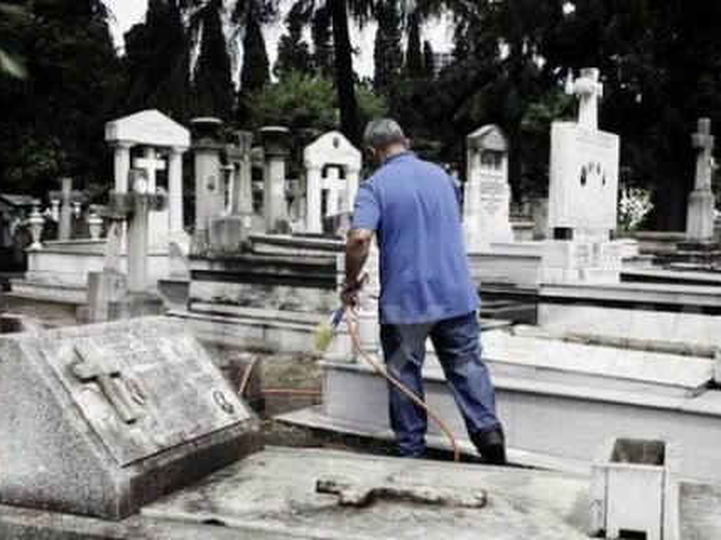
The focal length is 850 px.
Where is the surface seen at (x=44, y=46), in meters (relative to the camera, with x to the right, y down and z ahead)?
(-8.08, -5.73, 21.73)

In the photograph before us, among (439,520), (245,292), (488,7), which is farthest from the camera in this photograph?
(488,7)

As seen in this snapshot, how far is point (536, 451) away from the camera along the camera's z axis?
191 inches

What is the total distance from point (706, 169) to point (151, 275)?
35.3 feet

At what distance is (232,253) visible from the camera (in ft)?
38.6

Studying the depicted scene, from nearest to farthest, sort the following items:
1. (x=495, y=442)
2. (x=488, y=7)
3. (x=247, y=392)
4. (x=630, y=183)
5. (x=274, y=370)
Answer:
(x=495, y=442), (x=247, y=392), (x=274, y=370), (x=488, y=7), (x=630, y=183)

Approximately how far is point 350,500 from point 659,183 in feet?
76.2

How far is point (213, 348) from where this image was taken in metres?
10.1

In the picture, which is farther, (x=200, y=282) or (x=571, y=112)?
(x=571, y=112)

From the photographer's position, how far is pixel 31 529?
3.10 meters

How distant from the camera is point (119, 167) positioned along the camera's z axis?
14357mm

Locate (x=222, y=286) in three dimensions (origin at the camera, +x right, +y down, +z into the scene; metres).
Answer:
(-1.78, 0.21, 10.91)

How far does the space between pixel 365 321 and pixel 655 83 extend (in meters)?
18.9

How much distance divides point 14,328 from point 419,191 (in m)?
4.97

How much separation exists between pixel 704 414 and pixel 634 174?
21658 mm

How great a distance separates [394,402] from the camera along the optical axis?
4.35 m

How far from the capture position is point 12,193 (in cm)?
2921

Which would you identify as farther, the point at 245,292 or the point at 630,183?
the point at 630,183

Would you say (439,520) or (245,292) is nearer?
(439,520)

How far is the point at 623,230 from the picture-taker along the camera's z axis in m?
15.6

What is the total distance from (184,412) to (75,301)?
1166cm

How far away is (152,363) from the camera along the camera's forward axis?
3.74 meters

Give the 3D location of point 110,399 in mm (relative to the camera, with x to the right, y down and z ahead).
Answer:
(-989, 511, 3359)
